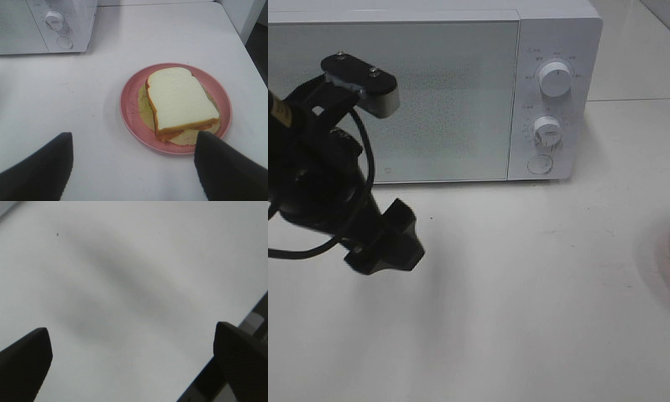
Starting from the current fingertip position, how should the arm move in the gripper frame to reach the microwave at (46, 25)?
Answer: 7.2 inches to the left, then 1.8 inches up, then 15.1 inches forward
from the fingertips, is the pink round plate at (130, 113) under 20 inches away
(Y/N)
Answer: Y
